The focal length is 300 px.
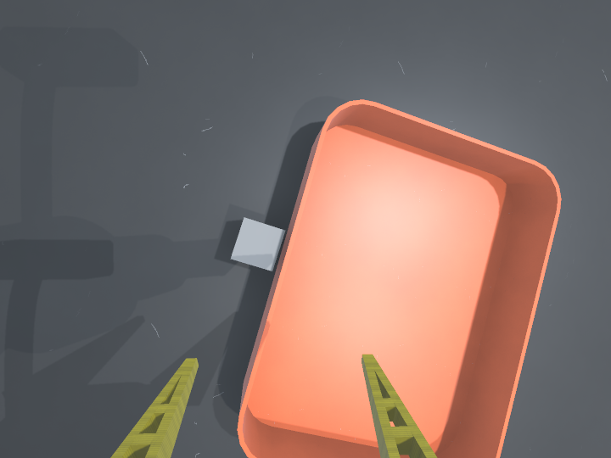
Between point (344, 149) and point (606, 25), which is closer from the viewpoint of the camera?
point (344, 149)

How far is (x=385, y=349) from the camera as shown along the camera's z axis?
270 mm

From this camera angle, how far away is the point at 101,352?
0.239 m

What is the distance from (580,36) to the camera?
1.005ft

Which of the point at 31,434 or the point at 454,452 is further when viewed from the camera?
the point at 454,452

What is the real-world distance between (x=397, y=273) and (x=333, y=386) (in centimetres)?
11.6

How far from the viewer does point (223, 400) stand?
0.252 metres

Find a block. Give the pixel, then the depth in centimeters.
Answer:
(258, 244), 22.5 centimeters

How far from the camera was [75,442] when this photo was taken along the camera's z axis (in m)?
0.235

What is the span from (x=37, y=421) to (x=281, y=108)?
0.320m

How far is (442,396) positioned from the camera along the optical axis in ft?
0.909

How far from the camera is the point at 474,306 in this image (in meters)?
0.283

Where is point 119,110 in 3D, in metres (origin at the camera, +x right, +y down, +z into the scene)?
(-0.153, -0.097, 0.243)

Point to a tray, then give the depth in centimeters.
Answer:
(400, 288), 27.2 centimeters

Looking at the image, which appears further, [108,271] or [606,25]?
[606,25]

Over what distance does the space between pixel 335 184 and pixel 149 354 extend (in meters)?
0.212

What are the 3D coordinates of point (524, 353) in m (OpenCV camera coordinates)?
(0.178, 0.101, 0.241)

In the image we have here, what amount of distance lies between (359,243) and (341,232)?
0.76 inches

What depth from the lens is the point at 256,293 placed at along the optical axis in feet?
0.843
